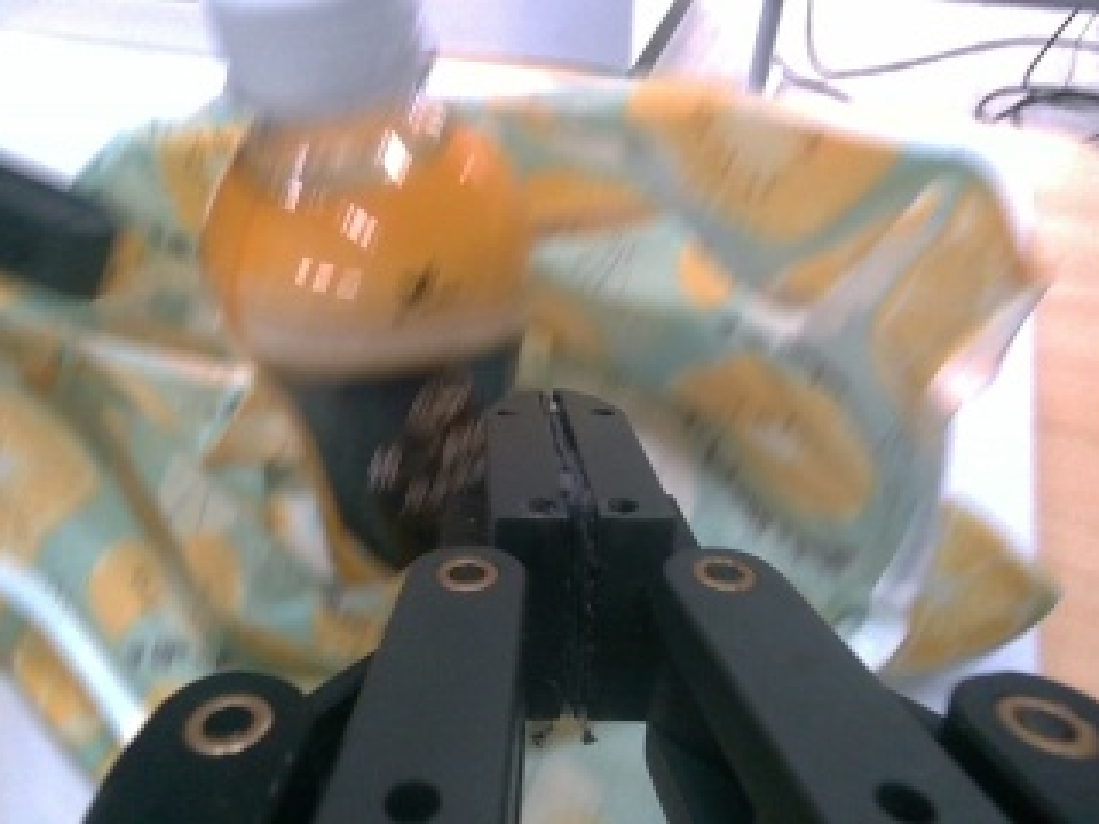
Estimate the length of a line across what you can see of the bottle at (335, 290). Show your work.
True size ≈ 5.3 cm
Endpoints: (214, 290), (523, 290)
Apparent size = 523 − 214 = 309 px
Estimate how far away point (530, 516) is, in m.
0.08
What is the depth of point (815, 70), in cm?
175.9
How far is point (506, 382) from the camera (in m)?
0.14
